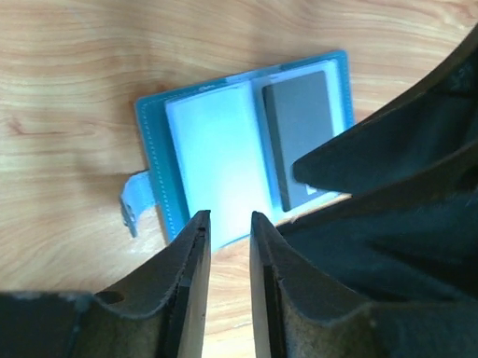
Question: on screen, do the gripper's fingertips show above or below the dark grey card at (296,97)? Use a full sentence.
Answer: In the photo, the gripper's fingertips are below the dark grey card at (296,97).

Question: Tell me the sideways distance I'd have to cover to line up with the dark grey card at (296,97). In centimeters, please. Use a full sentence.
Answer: To line the gripper up with the dark grey card at (296,97), it needs to move 4.2 cm to the right.

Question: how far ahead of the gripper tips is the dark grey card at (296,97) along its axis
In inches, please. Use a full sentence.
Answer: Counting only the direction the gripper points, the dark grey card at (296,97) is ahead of the jaw tips by 4.8 in.

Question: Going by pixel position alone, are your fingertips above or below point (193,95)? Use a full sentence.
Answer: The fingertips appear below point (193,95) in the picture.

